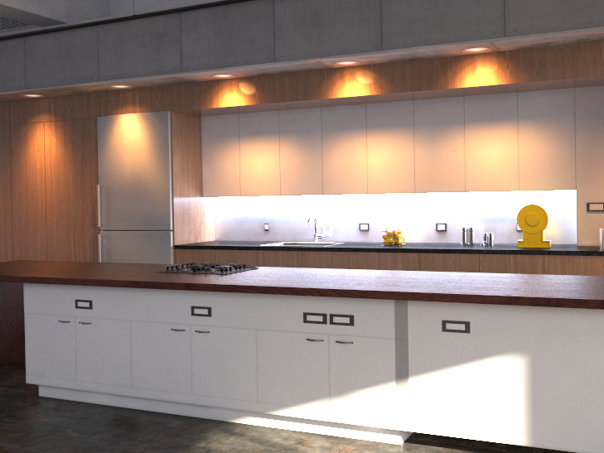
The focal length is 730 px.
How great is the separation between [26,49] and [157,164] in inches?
74.9

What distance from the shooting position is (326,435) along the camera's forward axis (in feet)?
15.5

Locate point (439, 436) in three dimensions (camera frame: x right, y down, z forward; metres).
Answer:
(0.87, 1.32, 4.66)

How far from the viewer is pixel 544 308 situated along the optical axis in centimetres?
406

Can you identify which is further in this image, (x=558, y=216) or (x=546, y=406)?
(x=558, y=216)

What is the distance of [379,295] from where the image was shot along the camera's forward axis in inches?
171

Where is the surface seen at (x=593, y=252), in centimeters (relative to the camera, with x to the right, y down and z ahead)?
(234, 20, 590)

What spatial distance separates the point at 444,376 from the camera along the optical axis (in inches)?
170

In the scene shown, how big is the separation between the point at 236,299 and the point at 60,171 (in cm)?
423

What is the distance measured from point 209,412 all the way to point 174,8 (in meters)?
3.79

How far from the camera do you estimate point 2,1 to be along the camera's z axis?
7.14 metres

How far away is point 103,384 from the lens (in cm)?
542

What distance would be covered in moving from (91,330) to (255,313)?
1405mm

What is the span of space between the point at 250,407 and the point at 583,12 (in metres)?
3.73

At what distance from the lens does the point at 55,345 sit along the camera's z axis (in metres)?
5.60

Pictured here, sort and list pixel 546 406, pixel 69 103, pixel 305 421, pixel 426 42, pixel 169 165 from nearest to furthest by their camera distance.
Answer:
pixel 546 406 → pixel 305 421 → pixel 426 42 → pixel 169 165 → pixel 69 103

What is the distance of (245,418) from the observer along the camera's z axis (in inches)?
196

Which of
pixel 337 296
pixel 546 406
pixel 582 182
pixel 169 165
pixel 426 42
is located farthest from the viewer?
pixel 169 165

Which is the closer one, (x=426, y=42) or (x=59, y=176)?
(x=426, y=42)

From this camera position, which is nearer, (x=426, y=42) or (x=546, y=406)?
(x=546, y=406)

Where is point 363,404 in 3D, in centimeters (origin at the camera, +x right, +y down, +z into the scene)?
(38, 109, 454)

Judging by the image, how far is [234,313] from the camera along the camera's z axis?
16.1 ft

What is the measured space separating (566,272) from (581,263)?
0.44 ft
